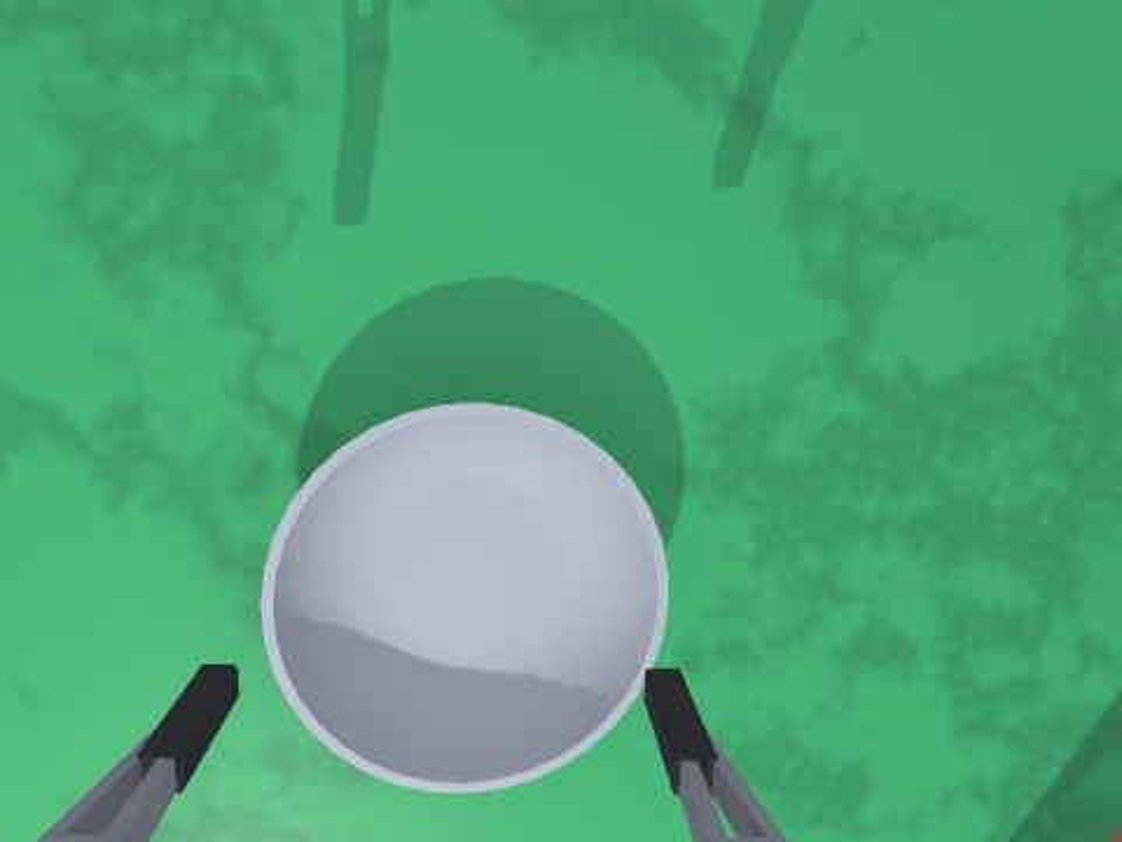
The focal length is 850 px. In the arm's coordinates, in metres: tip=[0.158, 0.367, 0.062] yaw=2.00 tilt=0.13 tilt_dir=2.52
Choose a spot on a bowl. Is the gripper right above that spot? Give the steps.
Bowl: pixel (463, 597)
Spot straight below the gripper: (431, 562)
Error right in the image ≈ 0.009 m
Error up in the image ≈ -0.011 m
Image right, in the arm's axes = (cos(yaw), sin(yaw)) = (cos(2.00), sin(2.00)) = (-0.416, 0.909)
Image up, in the arm's axes = (-sin(yaw), cos(yaw)) = (-0.909, -0.416)
Move = error right × image right + error up × image up = 0.009 × (-0.416, 0.909) + (-0.011) × (-0.909, -0.416) = (0.006, 0.013) m
Goal = tip + move = (0.158, 0.367) + (0.006, 0.013) = (0.164, 0.380) m
Distance to move = √(0.006² + 0.013²) = 0.014 m
Lined up (within 0.02 m)? 0.014 < 0.02, so yes
